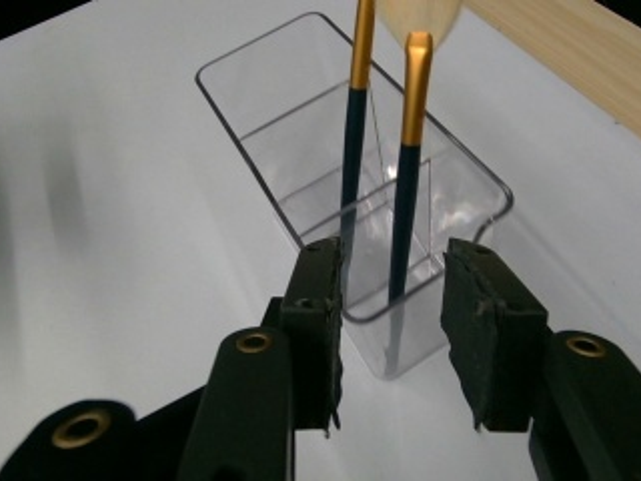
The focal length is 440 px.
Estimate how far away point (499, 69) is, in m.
0.304
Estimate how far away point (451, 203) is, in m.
0.170
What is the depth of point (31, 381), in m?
0.240
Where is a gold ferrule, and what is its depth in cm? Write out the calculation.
Location: (419, 41)
Edges: (414, 145), (419, 33)
Apparent size = √((419 - 414)² + (145 - 33)²) = 112 px
Physical size ≈ 3.5 cm
Distance from the camera = focal length · physical size / apparent size = 440 · 3.5 / 112 = 13.8 cm
